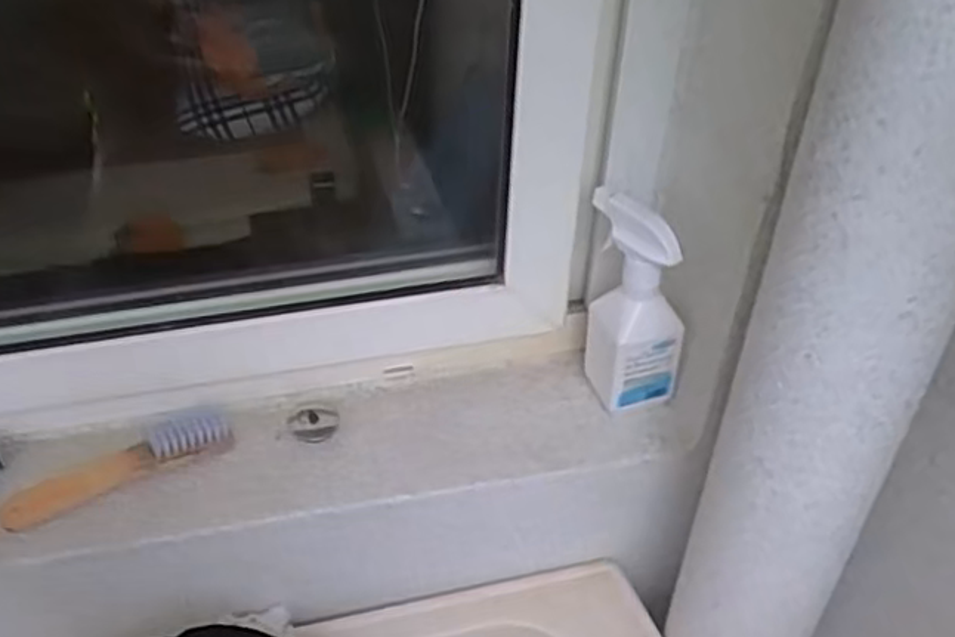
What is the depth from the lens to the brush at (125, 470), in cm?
77.9
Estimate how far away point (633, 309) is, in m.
0.75
